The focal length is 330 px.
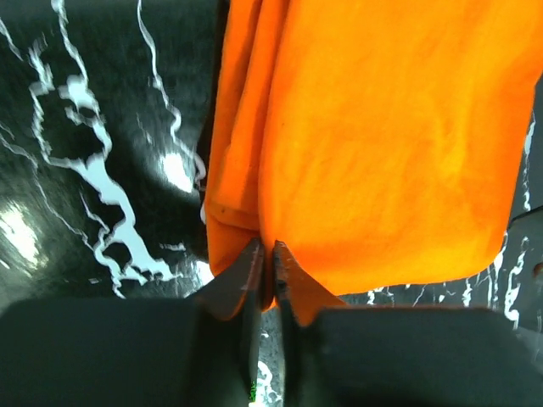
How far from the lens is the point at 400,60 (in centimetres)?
16.0

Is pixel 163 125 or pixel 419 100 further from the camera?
pixel 419 100

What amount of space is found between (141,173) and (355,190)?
103 mm

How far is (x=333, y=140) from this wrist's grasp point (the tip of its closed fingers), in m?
0.059

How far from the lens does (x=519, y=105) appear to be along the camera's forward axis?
0.700 ft

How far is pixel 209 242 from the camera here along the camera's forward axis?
142 mm

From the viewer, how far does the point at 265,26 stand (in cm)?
13.6

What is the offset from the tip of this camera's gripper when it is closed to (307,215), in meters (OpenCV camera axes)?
(0.018, -0.015, 0.007)

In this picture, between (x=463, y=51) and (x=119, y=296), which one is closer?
(x=119, y=296)

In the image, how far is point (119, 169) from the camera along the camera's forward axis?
0.440ft

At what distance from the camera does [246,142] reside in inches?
5.31

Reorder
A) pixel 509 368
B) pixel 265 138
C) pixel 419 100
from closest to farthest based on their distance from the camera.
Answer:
pixel 509 368
pixel 265 138
pixel 419 100

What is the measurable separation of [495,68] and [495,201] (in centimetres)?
8.7

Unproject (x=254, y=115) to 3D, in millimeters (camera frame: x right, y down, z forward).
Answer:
(-8, -37, 135)

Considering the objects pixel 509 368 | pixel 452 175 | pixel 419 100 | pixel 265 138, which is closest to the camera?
pixel 509 368

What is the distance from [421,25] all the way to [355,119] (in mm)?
59

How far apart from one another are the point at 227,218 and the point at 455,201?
6.04 inches

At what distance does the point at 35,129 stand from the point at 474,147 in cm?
23.0

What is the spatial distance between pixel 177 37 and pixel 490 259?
23.7 centimetres

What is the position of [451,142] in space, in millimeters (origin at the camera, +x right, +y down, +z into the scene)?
(106, -38, 194)

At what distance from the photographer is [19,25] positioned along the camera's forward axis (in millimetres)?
110

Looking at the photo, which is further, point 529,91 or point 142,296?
point 529,91

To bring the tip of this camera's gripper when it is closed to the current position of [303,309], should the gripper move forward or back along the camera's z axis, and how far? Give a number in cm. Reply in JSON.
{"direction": "back", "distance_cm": 7.5}

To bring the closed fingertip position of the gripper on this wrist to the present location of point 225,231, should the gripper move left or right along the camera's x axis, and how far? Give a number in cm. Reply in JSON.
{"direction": "left", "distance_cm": 1.8}

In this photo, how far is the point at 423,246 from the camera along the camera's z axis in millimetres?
201

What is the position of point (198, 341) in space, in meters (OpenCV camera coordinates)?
(-0.007, 0.013, 0.031)

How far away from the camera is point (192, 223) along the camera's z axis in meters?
0.154
